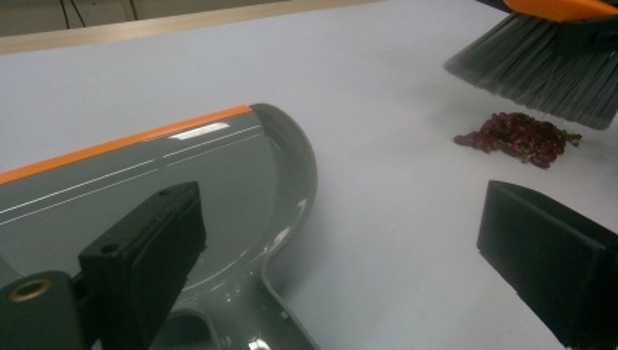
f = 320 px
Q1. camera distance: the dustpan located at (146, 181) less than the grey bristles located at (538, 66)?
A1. yes

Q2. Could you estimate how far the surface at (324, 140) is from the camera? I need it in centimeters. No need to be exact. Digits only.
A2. 24

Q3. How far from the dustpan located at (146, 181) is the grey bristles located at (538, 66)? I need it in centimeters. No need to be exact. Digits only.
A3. 29

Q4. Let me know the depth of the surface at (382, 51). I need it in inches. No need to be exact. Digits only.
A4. 14

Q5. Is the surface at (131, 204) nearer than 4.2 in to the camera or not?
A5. no

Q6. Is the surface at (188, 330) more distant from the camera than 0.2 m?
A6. no

